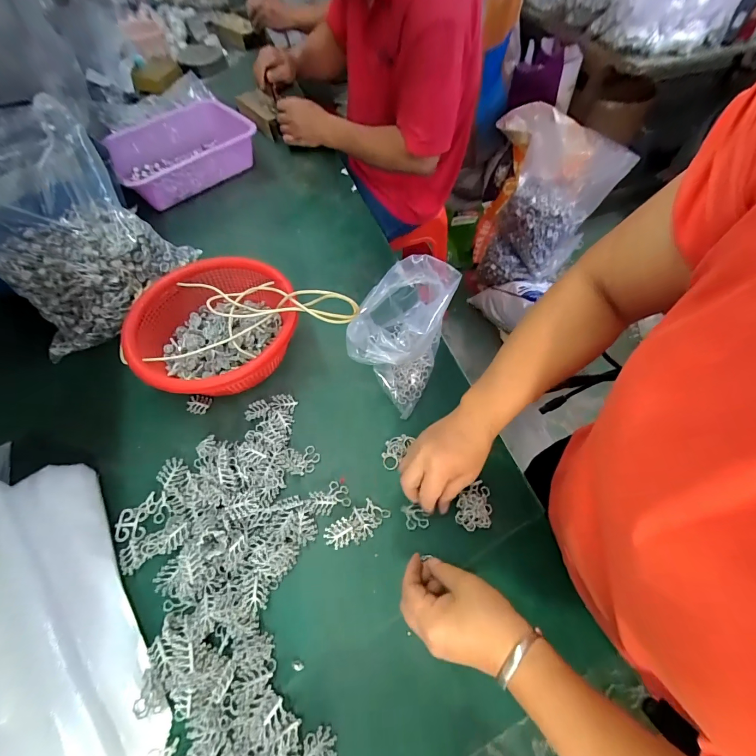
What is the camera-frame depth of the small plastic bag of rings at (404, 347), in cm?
47.3
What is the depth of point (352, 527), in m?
0.40
